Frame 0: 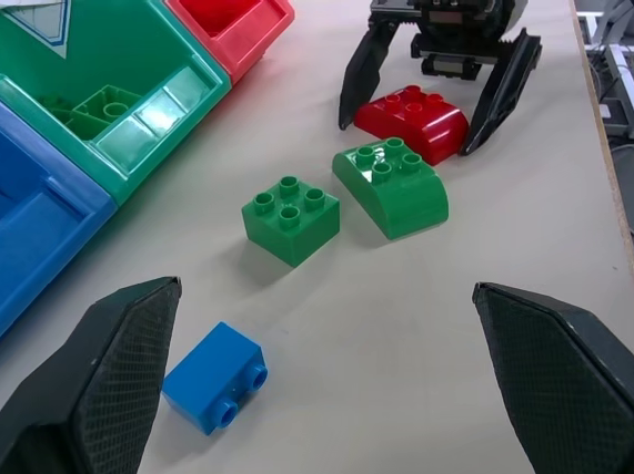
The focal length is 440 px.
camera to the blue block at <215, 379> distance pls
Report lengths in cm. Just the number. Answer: 14.2
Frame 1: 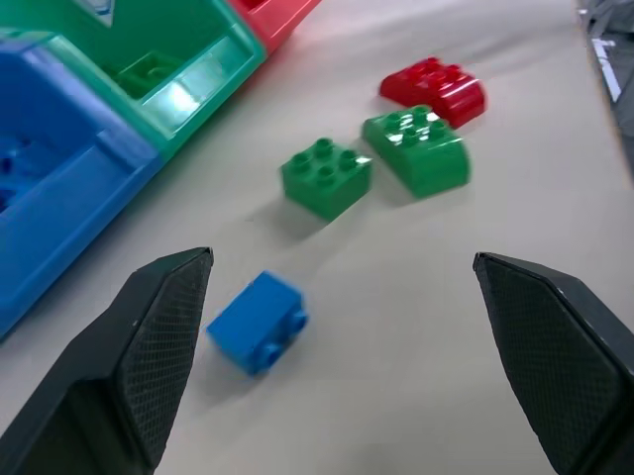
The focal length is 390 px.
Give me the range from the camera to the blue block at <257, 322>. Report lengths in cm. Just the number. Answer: 13.5
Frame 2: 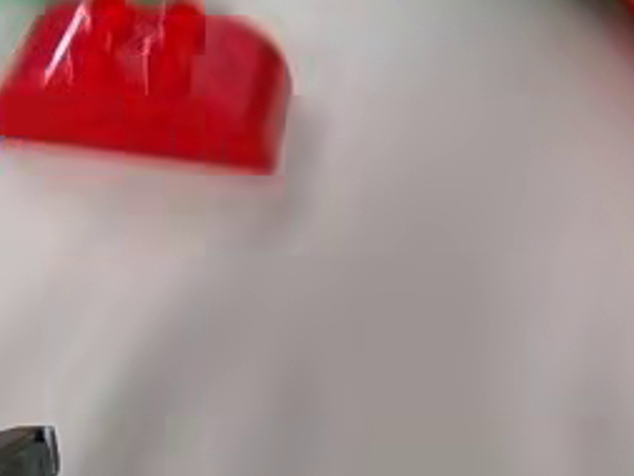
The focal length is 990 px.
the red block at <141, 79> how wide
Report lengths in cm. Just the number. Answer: 3.3
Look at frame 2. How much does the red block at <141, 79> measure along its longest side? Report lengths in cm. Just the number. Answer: 5.8
